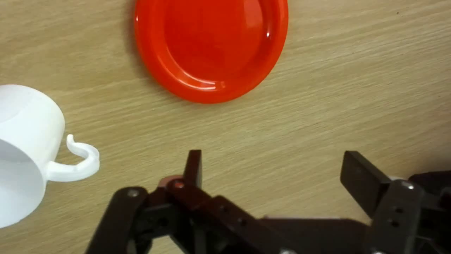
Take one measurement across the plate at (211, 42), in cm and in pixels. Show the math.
Actual size ≈ 13.2 cm
Opposite edges: (138, 52), (281, 52)
Size in pixels = 281 - 138 = 143 px
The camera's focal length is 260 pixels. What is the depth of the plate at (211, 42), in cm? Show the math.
Depth = focal length * actual size / size in pixels = 260 * 13.2 / 143 = 24.0 cm
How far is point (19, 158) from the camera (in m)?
0.15
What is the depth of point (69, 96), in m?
0.22
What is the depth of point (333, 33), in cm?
27.0
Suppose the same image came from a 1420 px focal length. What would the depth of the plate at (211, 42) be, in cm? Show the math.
Depth = focal length * actual size / size in pixels = 1420 * 13.2 / 143 = 131.1 cm
